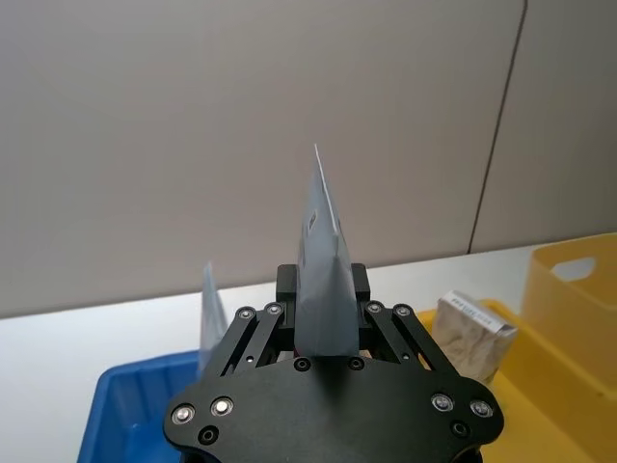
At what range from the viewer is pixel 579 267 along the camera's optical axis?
2.343 feet

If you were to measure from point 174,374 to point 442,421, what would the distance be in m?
0.318

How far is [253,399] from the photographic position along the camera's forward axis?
0.112m

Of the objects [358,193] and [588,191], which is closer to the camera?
[358,193]

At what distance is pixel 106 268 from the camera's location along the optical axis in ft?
1.614

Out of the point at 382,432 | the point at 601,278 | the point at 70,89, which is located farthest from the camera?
the point at 601,278

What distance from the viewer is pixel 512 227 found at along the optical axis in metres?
0.709

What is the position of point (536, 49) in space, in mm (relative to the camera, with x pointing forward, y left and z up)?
(545, -333, 266)

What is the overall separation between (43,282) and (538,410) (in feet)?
1.957

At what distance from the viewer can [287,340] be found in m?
0.154

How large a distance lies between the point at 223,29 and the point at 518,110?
460mm

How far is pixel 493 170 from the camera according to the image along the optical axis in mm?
628

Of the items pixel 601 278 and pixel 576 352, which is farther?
pixel 601 278

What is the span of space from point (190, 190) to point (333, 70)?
0.229 metres

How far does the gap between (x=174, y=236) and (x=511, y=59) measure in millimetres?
535

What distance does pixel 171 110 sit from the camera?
421mm

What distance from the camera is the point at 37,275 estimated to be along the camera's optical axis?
1.535 feet

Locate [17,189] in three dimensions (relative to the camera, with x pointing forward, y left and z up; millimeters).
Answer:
(415, 321, 48)

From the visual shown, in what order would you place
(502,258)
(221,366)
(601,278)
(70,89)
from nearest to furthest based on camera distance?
(221,366), (70,89), (601,278), (502,258)

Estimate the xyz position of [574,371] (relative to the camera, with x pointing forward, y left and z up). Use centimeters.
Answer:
(35.4, -25.1, -13.1)

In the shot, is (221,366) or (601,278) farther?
(601,278)

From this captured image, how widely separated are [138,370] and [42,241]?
21.8cm

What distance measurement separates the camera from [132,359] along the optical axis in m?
0.426
